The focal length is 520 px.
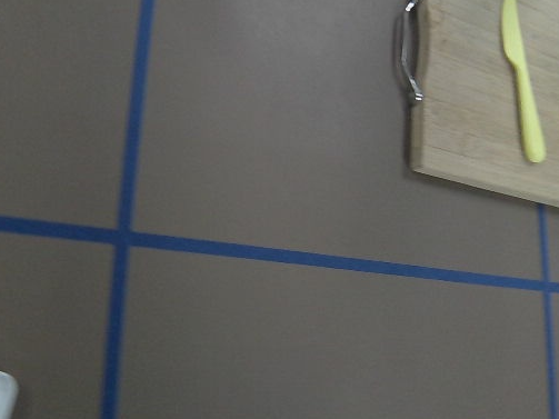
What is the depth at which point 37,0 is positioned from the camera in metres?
0.35

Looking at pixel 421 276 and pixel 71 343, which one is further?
pixel 421 276

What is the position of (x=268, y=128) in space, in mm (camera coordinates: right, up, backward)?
(-9, 64, -408)

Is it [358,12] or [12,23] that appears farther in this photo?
[358,12]

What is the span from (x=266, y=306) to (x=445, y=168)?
0.663 ft

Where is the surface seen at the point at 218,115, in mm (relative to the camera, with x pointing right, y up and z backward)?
(-47, 72, -393)

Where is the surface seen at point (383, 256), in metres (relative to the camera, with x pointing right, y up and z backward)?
(0.088, -0.039, -0.436)

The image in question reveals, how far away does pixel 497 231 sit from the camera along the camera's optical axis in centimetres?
49.0

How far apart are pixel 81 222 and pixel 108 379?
0.10 meters

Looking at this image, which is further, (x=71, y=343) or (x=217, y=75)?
(x=217, y=75)

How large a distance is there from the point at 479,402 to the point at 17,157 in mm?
417

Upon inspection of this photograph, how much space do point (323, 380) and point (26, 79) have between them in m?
0.30

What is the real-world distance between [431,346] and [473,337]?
47 millimetres

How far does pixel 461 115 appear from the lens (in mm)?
472

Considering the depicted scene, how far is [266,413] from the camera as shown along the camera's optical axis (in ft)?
1.23

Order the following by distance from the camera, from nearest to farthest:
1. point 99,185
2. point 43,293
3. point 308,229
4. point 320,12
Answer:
1. point 43,293
2. point 99,185
3. point 308,229
4. point 320,12

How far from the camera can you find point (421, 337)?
1.441 ft

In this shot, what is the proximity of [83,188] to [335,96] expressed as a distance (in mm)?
217

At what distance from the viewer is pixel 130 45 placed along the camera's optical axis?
37.2 cm

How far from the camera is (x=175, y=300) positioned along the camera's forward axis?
36.1 cm

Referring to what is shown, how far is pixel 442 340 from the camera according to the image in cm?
44.8

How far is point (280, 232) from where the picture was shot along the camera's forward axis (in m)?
0.40

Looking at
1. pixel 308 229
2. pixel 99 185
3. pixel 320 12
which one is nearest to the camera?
pixel 99 185
